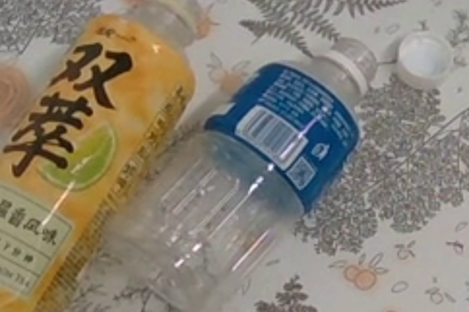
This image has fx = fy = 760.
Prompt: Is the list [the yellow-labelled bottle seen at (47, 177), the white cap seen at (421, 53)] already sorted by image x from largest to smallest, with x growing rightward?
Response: No

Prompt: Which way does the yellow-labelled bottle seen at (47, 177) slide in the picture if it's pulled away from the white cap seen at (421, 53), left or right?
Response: Left

